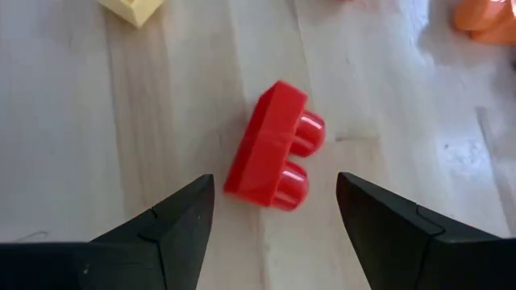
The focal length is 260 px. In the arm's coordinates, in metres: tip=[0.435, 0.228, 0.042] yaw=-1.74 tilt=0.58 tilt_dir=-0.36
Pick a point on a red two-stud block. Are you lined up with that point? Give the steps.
Red two-stud block: pixel (274, 149)
Where the gripper would land: (274, 190)
Error right in the picture ≈ 0.000 m
Error up in the picture ≈ 0.020 m
Picture right, in the arm's axes = (cos(yaw), sin(yaw)) = (cos(-1.74), sin(-1.74)) = (-0.168, -0.986)
Picture up, in the arm's axes = (-sin(yaw), cos(yaw)) = (0.986, -0.168)
Move = error right × picture right + error up × picture up = 0.000 × (-0.168, -0.986) + 0.020 × (0.986, -0.168) = (0.020, -0.003) m
Goal = tip + move = (0.435, 0.228) + (0.020, -0.003) = (0.455, 0.225) m
Distance to move = √(0.020² + (-0.003)²) = 0.02022 m
Lined up (within 0.02 m)? 0.02022 ≥ 0.02, so no
